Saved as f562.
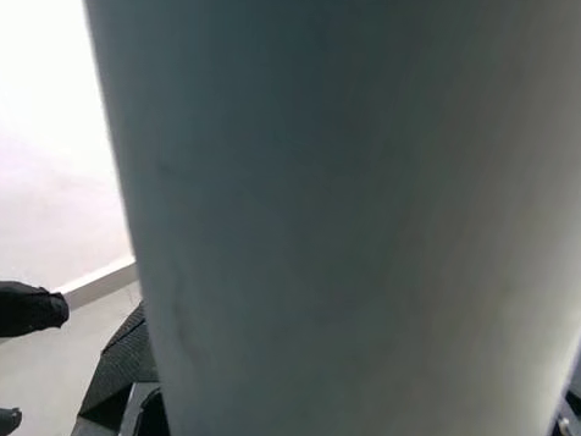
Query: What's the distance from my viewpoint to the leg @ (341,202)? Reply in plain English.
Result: Roughly 4.7 centimetres.
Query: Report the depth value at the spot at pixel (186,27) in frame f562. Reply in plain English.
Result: It's roughly 4.4 centimetres from the lens.
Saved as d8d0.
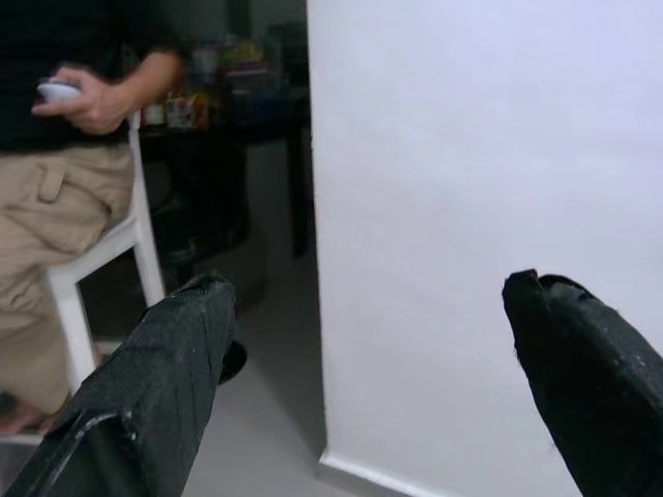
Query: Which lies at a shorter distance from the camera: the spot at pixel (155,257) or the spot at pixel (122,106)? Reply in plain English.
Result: The spot at pixel (122,106) is the nearer one.
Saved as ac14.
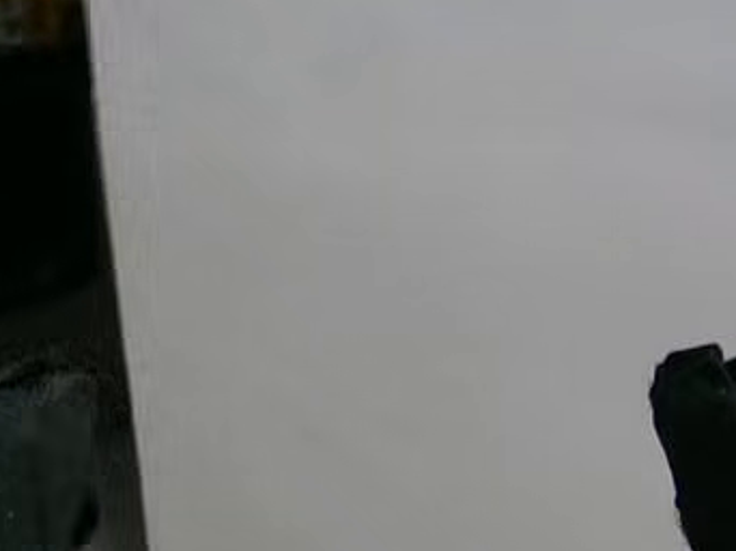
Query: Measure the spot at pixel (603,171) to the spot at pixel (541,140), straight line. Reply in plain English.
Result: Roughly 3.9 centimetres in a straight line.
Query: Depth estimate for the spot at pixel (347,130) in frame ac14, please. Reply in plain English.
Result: Close to 57.5 centimetres.
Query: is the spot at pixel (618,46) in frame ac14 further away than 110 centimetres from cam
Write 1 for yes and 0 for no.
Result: 0
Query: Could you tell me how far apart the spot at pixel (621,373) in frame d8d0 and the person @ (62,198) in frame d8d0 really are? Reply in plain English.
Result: Just about 89.7 centimetres.
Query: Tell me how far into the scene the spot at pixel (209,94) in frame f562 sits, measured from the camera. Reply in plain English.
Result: Maybe 4.5 centimetres.
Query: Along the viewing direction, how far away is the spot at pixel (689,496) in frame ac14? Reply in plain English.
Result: Around 9.7 centimetres.
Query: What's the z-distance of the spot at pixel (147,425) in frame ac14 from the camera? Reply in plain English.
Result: About 78.2 centimetres from the camera.
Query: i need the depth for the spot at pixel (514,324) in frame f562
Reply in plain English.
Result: The depth is 5.4 centimetres.
